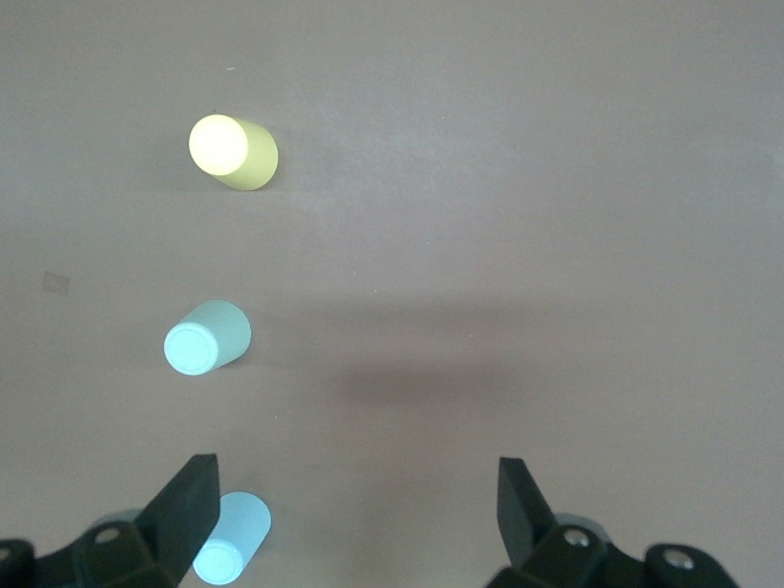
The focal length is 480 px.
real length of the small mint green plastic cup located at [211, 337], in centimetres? 10
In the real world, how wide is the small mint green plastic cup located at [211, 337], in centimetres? 7
